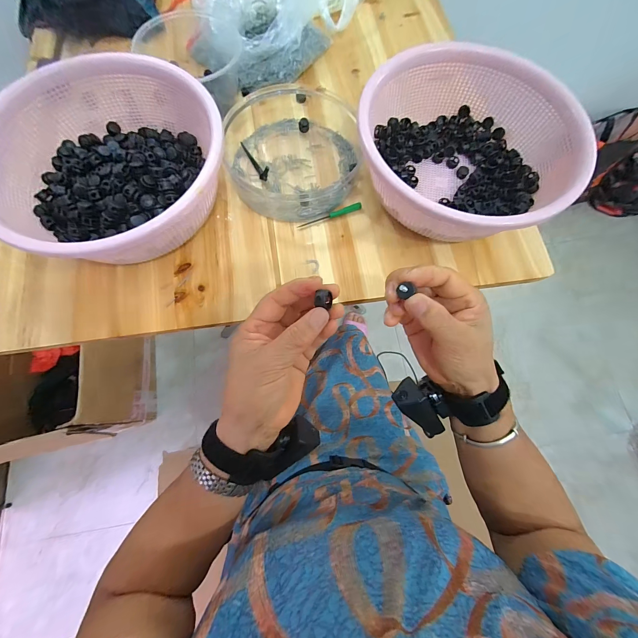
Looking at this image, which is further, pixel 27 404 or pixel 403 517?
pixel 27 404

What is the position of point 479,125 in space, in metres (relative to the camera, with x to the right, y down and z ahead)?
(0.249, -0.300, 0.451)

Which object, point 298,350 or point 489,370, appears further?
point 489,370

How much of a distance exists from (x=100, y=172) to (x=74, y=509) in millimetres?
1142

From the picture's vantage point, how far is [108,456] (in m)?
1.013

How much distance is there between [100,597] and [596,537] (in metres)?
1.532

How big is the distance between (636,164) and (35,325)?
84.18 inches

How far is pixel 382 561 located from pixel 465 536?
3.12 inches

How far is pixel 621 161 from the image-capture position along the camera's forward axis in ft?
4.091

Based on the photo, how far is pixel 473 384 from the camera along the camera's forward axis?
25.5 cm

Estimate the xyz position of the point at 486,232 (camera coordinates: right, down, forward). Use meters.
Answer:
(0.196, -0.102, 0.341)

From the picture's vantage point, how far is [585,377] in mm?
1137

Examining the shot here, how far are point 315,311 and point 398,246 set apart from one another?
0.779 ft

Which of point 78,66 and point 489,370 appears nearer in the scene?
point 489,370

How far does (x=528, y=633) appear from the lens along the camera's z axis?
0.561 ft

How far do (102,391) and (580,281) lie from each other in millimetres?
1887

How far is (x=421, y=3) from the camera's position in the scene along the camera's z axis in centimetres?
58.3

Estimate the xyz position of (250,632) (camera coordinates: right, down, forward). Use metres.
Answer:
(-0.041, 0.186, 0.172)

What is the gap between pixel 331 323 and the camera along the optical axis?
9.64 inches

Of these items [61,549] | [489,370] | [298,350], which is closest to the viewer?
[298,350]

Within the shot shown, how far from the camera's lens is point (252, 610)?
0.184 meters

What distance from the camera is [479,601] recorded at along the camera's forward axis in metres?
0.187

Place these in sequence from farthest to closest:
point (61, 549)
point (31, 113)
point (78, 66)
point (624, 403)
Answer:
point (624, 403) → point (61, 549) → point (31, 113) → point (78, 66)
